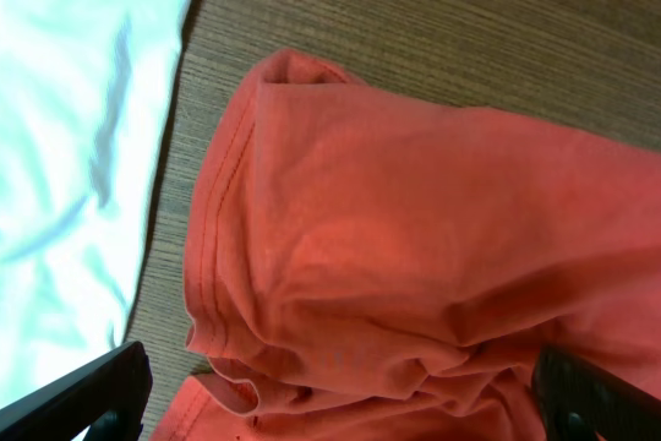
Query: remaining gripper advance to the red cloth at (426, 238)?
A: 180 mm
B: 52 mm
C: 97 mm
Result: C
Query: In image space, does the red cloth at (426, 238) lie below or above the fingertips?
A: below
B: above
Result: B
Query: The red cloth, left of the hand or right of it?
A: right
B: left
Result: A
